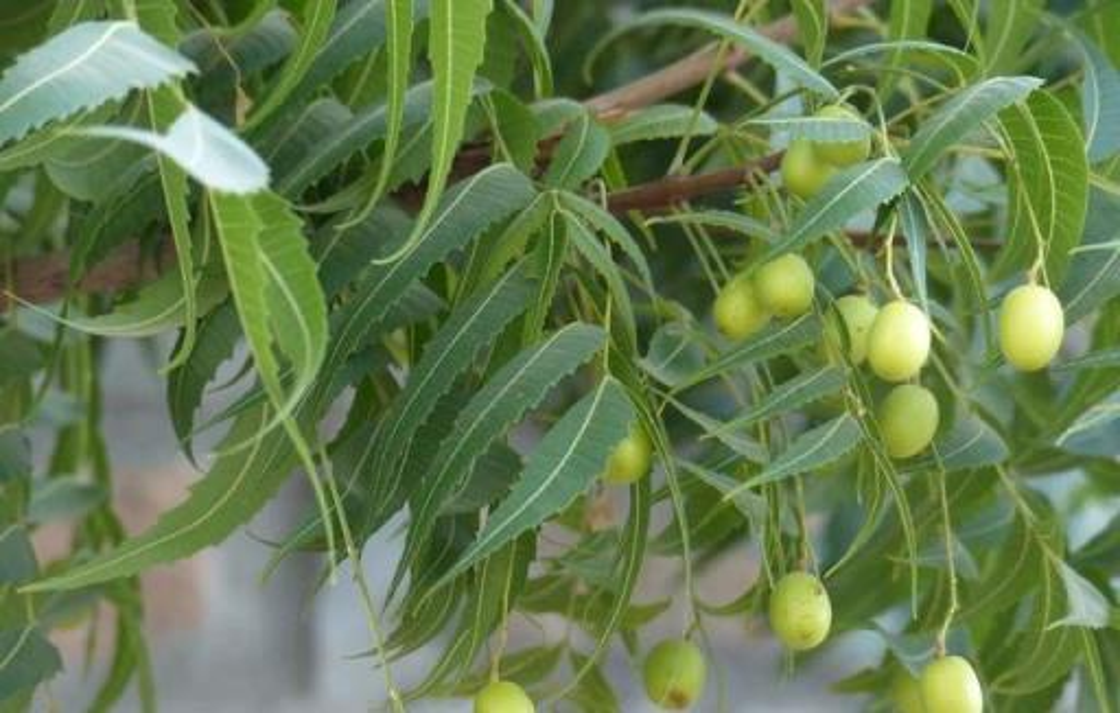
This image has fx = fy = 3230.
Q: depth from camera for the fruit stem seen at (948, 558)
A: ~0.643 meters
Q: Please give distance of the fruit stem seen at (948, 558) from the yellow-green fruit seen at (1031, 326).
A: ~0.084 meters
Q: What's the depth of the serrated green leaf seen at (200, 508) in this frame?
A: ~0.605 meters
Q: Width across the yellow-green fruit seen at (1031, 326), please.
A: ~0.011 meters
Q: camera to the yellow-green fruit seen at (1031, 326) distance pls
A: ~0.572 meters
